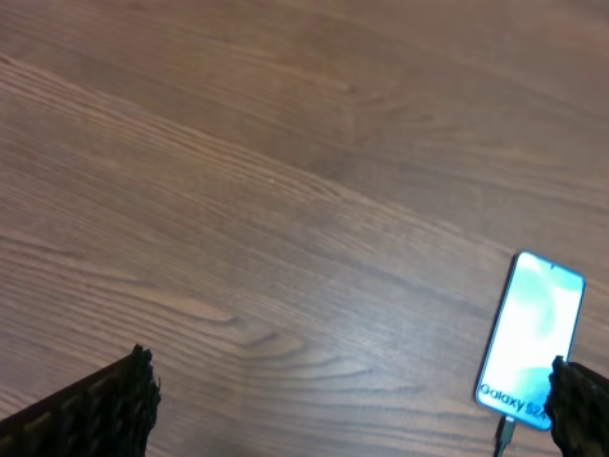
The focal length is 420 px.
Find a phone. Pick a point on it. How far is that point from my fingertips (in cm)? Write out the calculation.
Where the fingertips would meet: at (352, 379), depth: about 9.5 cm
Phone: at (536, 322), depth: about 40.6 cm
Ahead = object depth - fingertip depth = 40.6 - 9.5 = 31.1 cm
Right of the fingertips: about 17.7 cm
Down from the fingertips: about 5.5 cm
Total distance = sqrt(ahead^2 + right^2 + down^2) = sqrt(31.1^2 + 17.7^2 + 5.5^2) = 36.2 cm
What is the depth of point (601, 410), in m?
0.078
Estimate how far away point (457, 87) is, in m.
0.494
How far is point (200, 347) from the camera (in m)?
0.373
